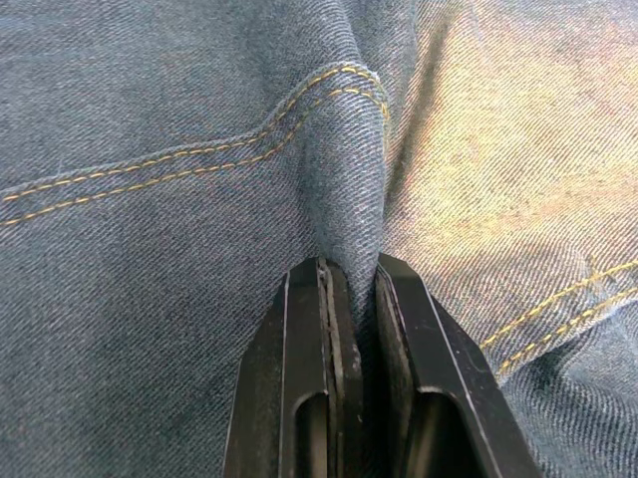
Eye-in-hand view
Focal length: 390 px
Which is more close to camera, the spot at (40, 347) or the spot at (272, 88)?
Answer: spot at (40, 347)
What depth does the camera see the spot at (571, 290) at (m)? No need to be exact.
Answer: 0.09
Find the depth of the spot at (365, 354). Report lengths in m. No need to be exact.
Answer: 0.08
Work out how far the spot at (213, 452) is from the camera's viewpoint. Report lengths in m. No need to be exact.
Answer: 0.08
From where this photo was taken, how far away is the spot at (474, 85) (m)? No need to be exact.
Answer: 0.12
